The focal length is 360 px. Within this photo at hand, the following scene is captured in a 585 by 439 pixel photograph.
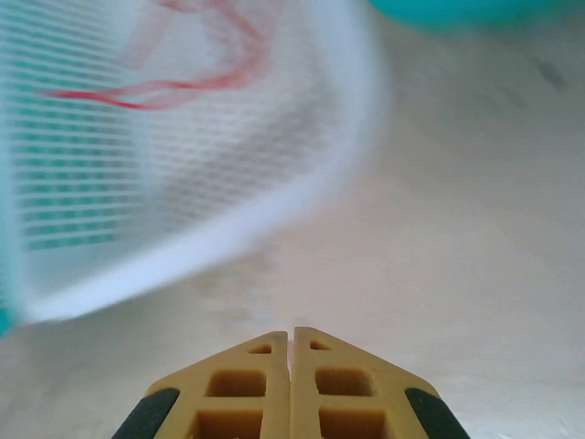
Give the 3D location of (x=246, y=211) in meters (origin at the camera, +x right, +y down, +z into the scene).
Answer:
(-0.031, -0.004, 0.258)

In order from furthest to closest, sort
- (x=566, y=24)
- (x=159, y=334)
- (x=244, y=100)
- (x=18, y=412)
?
(x=18, y=412) → (x=159, y=334) → (x=244, y=100) → (x=566, y=24)

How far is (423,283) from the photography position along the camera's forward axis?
0.638 feet

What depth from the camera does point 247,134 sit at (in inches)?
9.93

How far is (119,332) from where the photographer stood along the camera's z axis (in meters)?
0.346

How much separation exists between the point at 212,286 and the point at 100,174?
0.425 feet

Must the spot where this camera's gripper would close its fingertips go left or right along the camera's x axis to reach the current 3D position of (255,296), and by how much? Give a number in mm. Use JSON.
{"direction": "left", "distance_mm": 26}

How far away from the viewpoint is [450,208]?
0.188 metres

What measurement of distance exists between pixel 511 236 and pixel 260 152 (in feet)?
0.512

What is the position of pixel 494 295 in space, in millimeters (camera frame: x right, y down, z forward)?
(101, 39, 177)

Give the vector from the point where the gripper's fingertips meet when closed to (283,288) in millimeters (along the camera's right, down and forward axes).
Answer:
(-5, 14, 150)

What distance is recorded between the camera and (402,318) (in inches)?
7.89

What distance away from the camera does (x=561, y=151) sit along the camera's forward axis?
6.39 inches

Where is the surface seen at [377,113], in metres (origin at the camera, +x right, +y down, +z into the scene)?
(0.051, -0.060, 0.209)

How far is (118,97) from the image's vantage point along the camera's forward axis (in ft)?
1.055

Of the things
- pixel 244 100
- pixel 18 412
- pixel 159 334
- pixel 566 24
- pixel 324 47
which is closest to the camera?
pixel 566 24

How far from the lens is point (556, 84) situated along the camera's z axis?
16.4cm

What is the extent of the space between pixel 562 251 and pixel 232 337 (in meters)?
0.211

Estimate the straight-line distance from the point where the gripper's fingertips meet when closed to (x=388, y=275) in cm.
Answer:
12.4

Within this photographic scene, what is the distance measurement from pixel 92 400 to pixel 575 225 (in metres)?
0.437

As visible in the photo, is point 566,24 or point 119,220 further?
point 119,220

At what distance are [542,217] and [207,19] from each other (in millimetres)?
259

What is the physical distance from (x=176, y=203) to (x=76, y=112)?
0.371 ft

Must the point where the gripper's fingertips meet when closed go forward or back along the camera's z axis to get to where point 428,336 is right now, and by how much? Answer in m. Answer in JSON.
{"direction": "forward", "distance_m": 0.099}

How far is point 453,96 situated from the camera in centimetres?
18.7

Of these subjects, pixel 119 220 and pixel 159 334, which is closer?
pixel 119 220

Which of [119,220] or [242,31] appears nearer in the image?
[242,31]
